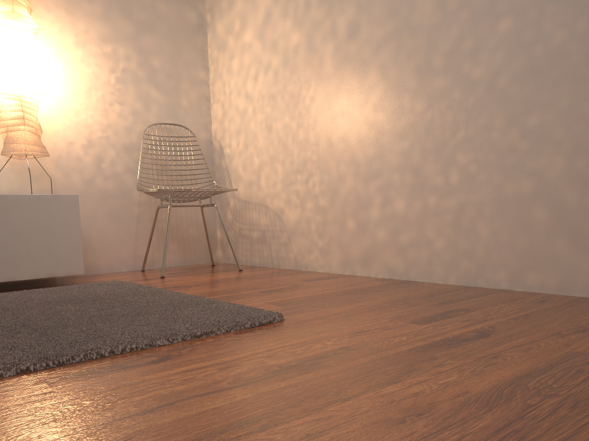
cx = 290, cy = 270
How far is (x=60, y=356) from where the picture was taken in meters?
1.10

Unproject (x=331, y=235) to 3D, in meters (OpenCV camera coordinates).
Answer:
(0.21, -0.18, 2.61)

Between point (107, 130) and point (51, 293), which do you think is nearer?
point (51, 293)

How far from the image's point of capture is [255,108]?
301cm

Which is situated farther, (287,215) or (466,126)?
(287,215)

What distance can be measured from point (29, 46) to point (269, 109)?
124 centimetres

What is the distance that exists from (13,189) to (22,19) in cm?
83

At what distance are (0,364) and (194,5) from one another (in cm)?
293

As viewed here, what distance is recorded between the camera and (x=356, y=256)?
8.14ft

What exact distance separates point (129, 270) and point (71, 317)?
63.6 inches

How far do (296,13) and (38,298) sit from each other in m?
1.90

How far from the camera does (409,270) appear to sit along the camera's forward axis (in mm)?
2245

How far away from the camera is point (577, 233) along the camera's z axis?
66.6 inches

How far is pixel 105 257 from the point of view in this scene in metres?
3.01

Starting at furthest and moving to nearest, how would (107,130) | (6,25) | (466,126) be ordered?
1. (107,130)
2. (6,25)
3. (466,126)

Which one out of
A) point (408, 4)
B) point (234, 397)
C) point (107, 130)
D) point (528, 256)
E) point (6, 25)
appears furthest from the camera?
point (107, 130)

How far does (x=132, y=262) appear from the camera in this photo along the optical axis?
311cm

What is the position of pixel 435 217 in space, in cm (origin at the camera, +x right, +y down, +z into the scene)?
(60, -22, 211)

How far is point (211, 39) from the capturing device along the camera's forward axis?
3304 mm

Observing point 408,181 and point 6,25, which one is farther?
point 6,25

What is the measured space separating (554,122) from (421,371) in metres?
1.21

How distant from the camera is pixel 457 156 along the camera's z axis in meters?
2.01

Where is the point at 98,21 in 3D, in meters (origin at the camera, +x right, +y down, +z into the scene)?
(-1.10, -1.42, 2.90)
